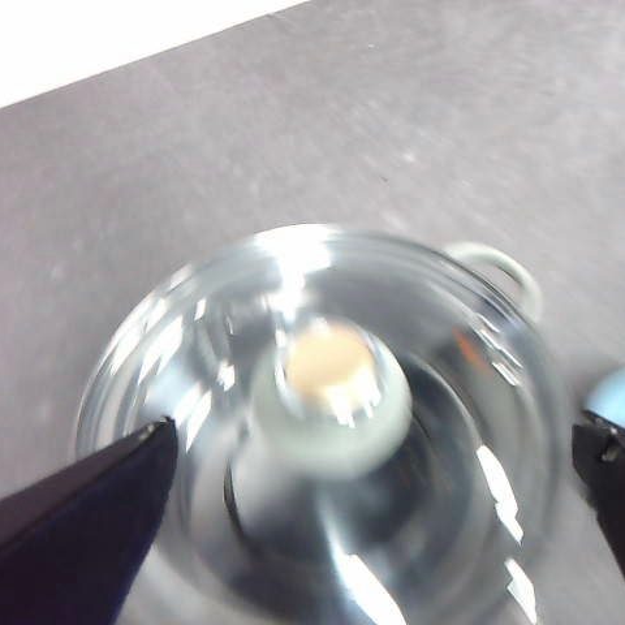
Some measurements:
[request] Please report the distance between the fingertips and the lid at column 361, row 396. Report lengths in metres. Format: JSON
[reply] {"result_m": 0.126}
